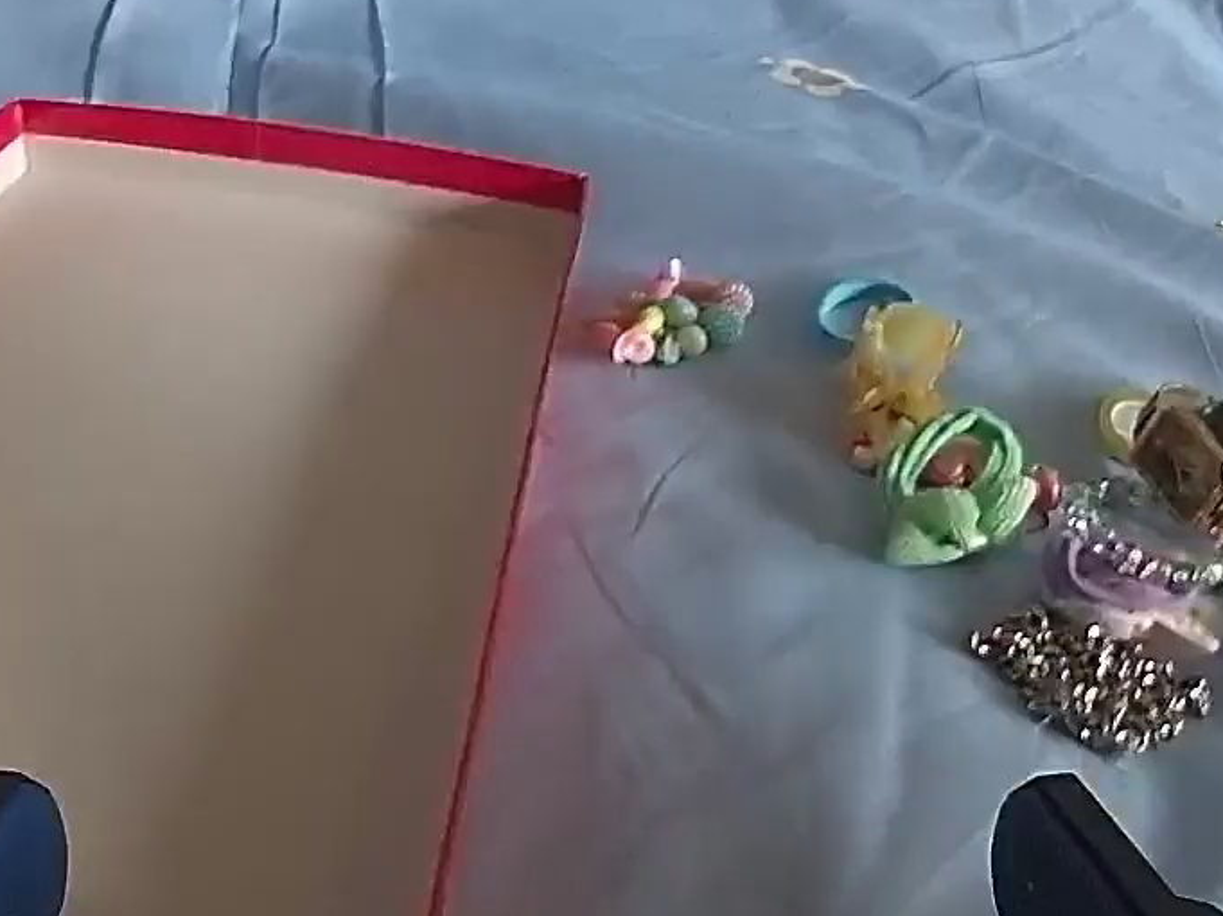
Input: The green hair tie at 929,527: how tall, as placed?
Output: Approximately 0.017 meters
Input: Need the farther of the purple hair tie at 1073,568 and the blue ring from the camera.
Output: The blue ring
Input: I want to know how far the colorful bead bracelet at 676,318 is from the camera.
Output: Approximately 0.329 meters
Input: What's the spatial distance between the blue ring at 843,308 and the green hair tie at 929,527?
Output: Approximately 0.114 meters
